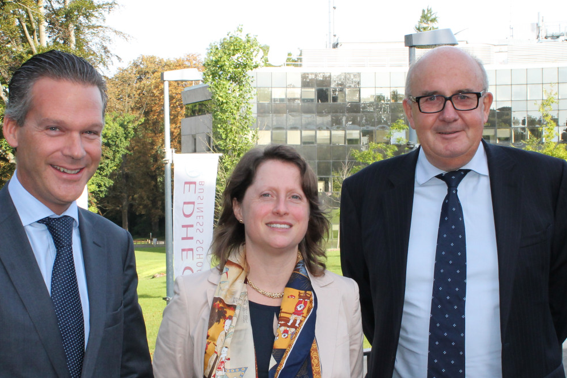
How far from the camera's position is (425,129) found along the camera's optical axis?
284 centimetres

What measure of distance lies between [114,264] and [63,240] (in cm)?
23

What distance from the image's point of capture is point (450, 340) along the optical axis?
99.8 inches

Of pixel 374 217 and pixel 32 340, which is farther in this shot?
pixel 374 217

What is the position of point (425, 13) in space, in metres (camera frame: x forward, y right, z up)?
(66.47, 15.96, 19.74)

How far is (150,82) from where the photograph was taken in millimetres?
50067

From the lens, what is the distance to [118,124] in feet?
152

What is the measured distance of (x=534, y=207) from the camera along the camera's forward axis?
105 inches

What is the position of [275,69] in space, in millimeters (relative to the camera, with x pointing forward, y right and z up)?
(42533, -612, 8727)

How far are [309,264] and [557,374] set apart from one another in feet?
3.97

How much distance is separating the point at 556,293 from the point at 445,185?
0.74 meters

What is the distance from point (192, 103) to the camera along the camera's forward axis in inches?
1740

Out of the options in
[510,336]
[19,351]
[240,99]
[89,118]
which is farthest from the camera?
[240,99]

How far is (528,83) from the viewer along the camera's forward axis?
43208mm

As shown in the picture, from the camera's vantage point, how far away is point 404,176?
292 cm

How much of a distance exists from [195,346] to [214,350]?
0.10 metres

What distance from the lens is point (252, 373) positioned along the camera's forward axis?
92.7 inches

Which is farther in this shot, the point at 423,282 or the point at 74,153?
the point at 423,282

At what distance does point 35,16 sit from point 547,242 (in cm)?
2626

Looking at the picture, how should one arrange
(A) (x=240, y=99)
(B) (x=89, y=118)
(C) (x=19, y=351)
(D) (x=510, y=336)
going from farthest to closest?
(A) (x=240, y=99) → (D) (x=510, y=336) → (B) (x=89, y=118) → (C) (x=19, y=351)

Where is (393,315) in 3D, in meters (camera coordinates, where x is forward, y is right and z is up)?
(2.63, 0.51, -0.58)

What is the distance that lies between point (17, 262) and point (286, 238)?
115 cm

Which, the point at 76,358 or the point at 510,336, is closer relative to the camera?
the point at 76,358
